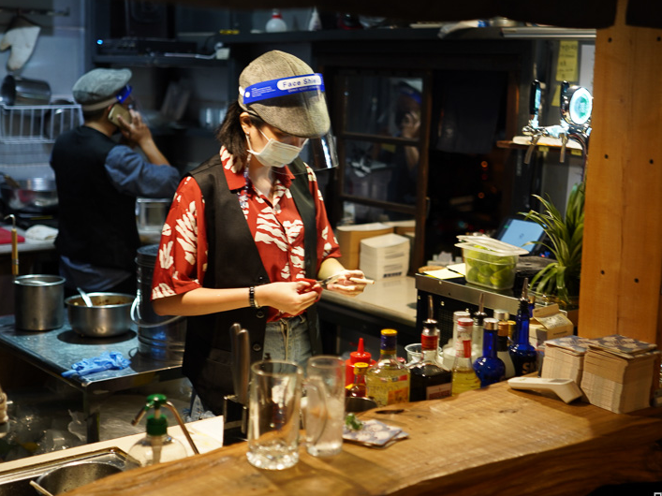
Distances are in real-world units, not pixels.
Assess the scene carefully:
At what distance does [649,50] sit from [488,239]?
0.91 meters

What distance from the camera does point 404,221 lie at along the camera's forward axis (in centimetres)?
493

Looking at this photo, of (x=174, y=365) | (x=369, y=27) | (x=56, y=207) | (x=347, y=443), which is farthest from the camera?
(x=56, y=207)

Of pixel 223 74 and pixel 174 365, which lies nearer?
pixel 174 365

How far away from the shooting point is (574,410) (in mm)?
2208

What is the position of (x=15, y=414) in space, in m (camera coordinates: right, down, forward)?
(-1.33, 0.70, 3.73)

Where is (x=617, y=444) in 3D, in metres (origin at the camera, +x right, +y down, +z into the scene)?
(0.69, 0.48, 2.09)

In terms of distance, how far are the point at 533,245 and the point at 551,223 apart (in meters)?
0.62

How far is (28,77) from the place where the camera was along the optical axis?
19.6ft

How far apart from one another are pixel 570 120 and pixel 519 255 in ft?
1.71

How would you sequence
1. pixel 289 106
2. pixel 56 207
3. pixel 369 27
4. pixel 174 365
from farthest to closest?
pixel 56 207
pixel 369 27
pixel 174 365
pixel 289 106

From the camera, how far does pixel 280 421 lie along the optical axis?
1780mm

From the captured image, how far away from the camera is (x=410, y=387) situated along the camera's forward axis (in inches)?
89.1

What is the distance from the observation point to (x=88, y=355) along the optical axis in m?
3.47

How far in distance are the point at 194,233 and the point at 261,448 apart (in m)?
0.93

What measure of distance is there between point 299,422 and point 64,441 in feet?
6.42

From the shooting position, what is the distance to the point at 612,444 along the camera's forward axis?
2078 millimetres

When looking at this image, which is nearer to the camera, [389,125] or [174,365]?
[174,365]

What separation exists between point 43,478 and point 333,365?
0.77 meters

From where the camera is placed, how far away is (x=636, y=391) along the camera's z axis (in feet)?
7.22

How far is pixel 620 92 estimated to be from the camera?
224 centimetres

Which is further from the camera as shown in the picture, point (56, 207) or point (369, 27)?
point (56, 207)

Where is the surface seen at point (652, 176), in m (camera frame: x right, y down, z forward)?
(0.83, -0.18, 2.20)
